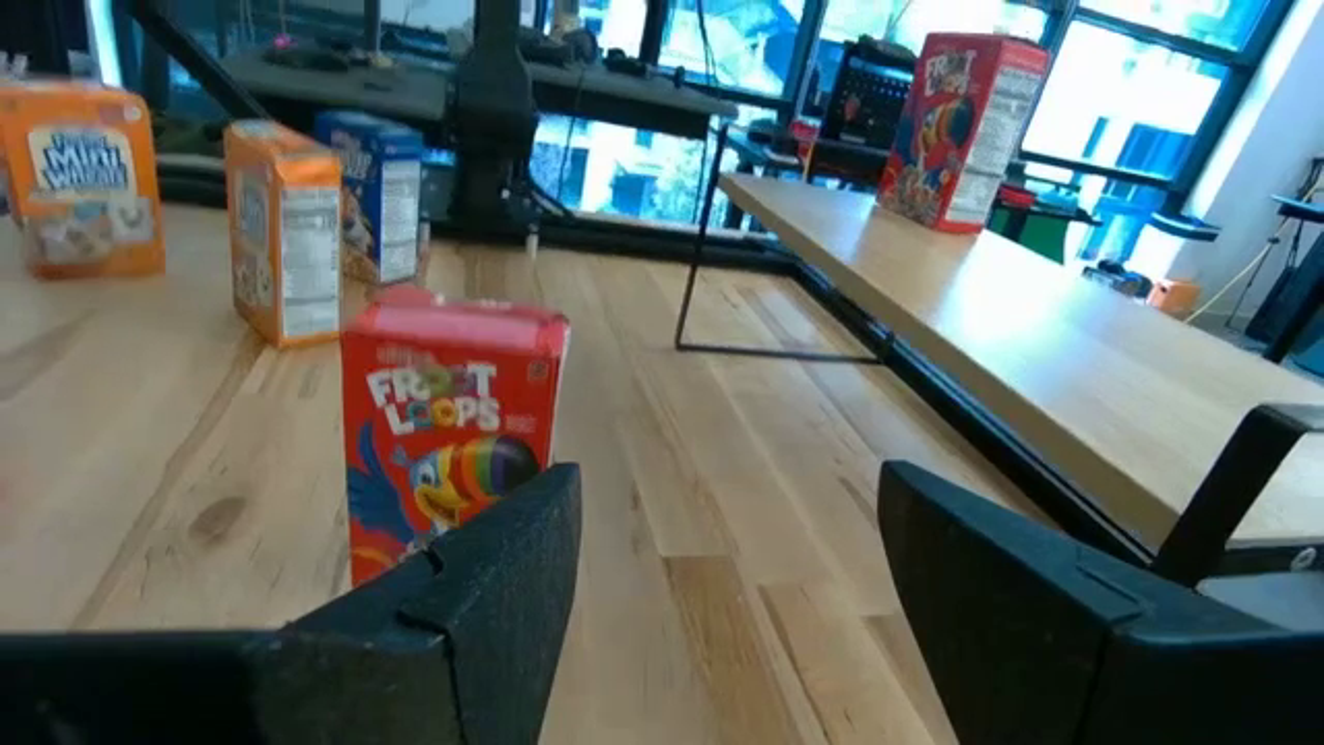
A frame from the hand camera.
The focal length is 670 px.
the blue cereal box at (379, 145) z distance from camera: 50.3 cm.
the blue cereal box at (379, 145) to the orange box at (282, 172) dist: 13.1 cm.
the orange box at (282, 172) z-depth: 38.4 cm.
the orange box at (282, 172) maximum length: 13.5 cm.
